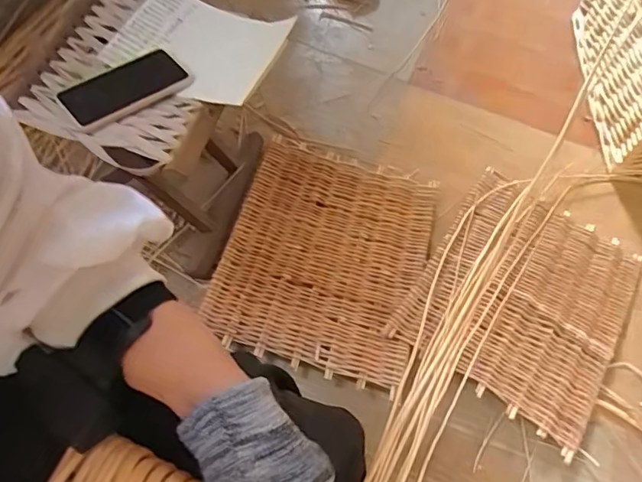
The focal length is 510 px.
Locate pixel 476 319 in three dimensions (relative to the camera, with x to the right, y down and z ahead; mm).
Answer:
(251, 126, 818)

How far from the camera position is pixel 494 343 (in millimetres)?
819

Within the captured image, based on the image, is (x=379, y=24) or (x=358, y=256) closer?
(x=358, y=256)

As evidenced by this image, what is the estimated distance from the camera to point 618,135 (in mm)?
1050

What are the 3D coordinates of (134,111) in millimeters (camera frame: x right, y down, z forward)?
(-236, -163, 639)

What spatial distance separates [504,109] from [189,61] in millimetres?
727

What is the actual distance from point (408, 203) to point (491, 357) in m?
0.31

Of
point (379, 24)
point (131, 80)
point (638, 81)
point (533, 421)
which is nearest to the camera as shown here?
point (131, 80)

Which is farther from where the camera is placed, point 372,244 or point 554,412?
point 372,244

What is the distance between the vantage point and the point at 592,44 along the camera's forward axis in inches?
45.58

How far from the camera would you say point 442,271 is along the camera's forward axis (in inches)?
34.40

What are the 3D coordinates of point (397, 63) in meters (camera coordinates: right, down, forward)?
(0.172, -0.401, 1.144)

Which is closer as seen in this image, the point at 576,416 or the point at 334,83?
the point at 576,416

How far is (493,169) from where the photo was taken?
100.6 centimetres

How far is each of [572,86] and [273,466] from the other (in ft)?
3.61

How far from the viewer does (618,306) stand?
0.89m

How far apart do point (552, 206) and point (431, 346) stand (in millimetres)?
399

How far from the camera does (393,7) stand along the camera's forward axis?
47.37 inches

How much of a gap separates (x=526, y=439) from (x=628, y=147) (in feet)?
1.99

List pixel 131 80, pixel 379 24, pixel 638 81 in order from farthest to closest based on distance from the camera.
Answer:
pixel 379 24, pixel 638 81, pixel 131 80

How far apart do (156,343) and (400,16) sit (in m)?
1.11

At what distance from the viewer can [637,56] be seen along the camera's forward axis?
101.4 cm

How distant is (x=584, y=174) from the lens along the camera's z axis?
1.03 metres
